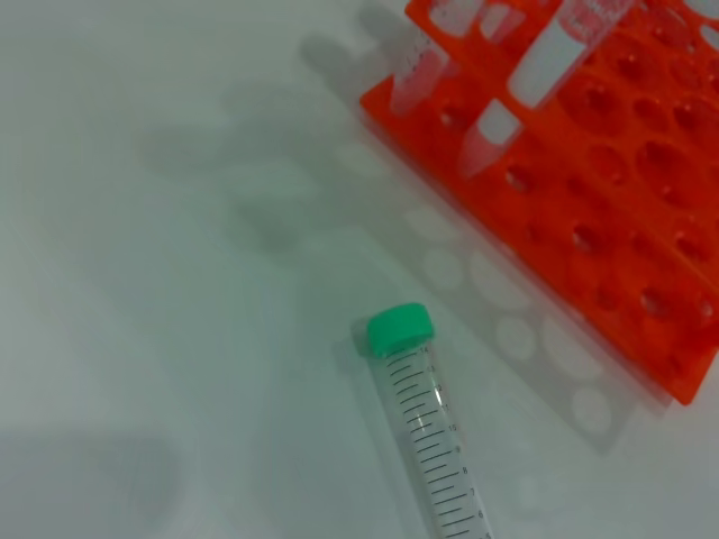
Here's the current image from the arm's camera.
Question: distance point (158, 258) and point (595, 422)
Measure in mm.
Answer: 159mm

Question: quick check: point (595, 422) or point (549, 42) closer to cam?
Answer: point (549, 42)

Question: Range to point (158, 258) (mm)?
Answer: 215mm

